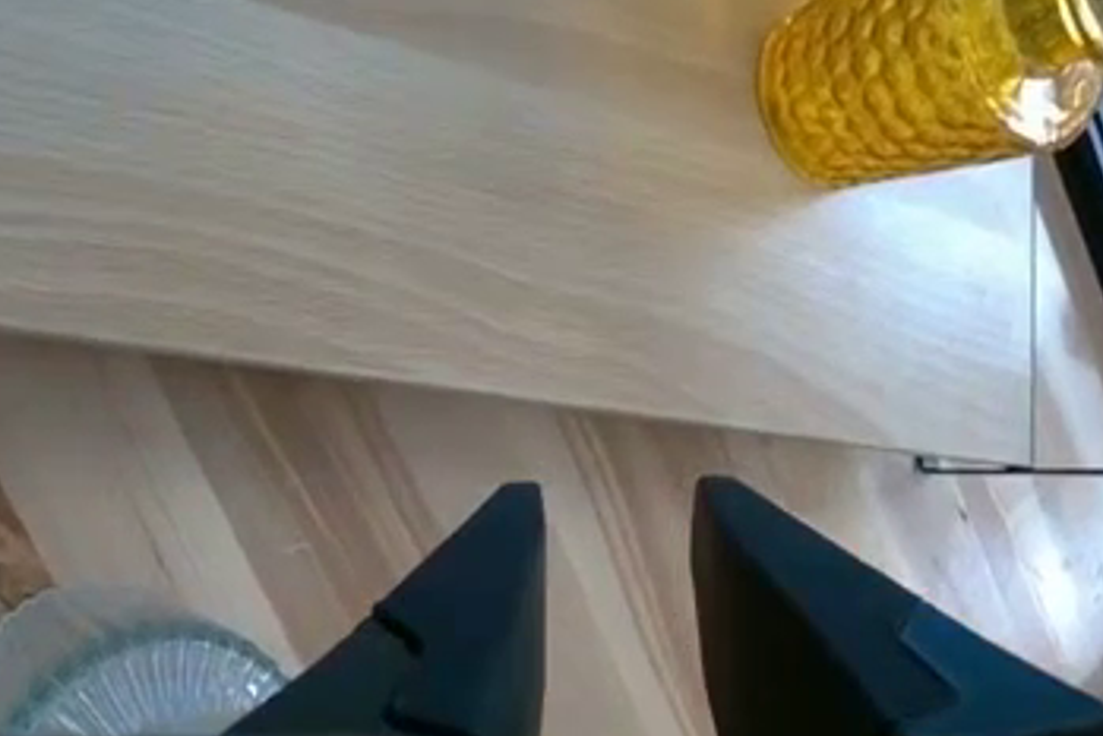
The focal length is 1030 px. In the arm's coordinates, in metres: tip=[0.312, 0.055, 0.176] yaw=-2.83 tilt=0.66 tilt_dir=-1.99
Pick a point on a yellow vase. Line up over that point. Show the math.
Yellow vase: at (937, 67)
Spot straight below the gripper: (237, 491)
Gap right in the picture ≈ 0.154 m
Gap up in the picture ≈ 0.111 m
Picture right, in the arm's axes = (cos(yaw), sin(yaw)) = (cos(-2.83), sin(-2.83)) = (-0.952, -0.307)
Picture up, in the arm's axes = (-sin(yaw), cos(yaw)) = (0.307, -0.952)
Move = gap right * picture right + gap up * picture up = 0.154 * (-0.952, -0.307) + 0.111 * (0.307, -0.952) = (-0.113, -0.153) m
New position = tip + move = (0.312, 0.055) + (-0.113, -0.153) = (0.199, -0.098) m
Length of the move = sqrt((-0.113)^2 + (-0.153)^2) = 0.190 m
Lined up before moving (within 0.02 m)? 0.190 >= 0.02, so no
